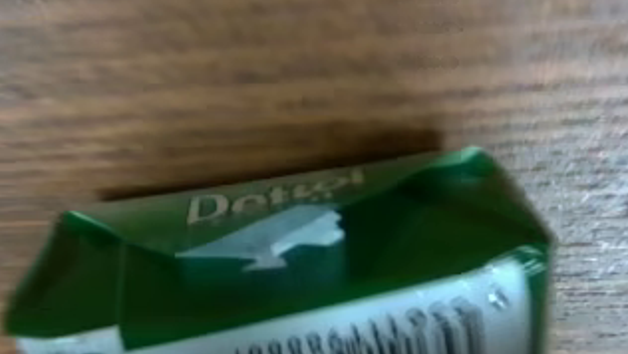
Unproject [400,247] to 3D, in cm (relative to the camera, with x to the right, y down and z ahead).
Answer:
(0.8, 0.7, 6.4)

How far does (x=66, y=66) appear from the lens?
0.077 metres

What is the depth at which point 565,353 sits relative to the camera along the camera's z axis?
0.342 ft

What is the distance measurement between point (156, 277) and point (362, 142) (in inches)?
1.28

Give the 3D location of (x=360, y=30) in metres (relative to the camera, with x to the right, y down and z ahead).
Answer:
(0.005, -0.017, 0.077)

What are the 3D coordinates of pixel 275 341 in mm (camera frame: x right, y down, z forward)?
(-4, 16, 61)

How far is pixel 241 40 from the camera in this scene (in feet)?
0.253

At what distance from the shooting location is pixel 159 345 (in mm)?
61

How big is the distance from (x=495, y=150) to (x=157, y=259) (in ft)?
0.150

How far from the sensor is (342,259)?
0.211 feet

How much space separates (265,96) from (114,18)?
0.067ft

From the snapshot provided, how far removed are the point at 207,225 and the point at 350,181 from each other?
18 millimetres

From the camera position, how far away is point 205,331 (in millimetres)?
61

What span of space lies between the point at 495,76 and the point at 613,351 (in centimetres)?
5.2

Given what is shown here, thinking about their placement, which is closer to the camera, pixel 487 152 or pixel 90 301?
pixel 90 301

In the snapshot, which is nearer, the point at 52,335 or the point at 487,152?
the point at 52,335

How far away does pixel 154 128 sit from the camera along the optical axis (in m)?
0.082

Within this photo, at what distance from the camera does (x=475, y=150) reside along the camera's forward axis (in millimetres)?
84

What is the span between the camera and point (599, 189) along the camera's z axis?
3.53 inches

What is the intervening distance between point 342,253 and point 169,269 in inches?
0.73
